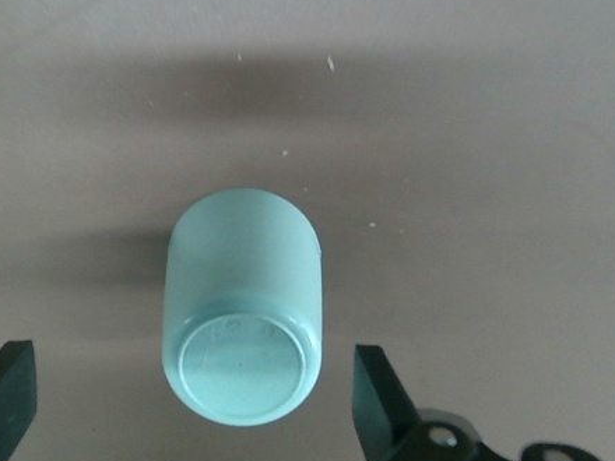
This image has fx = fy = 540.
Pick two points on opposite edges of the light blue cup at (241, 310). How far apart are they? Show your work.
True size ≈ 10.3 cm
Edges: (241, 189), (241, 425)
Apparent size = 425 - 189 = 236 px
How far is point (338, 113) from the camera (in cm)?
24.5
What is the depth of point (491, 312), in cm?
27.1
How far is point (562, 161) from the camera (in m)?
0.25
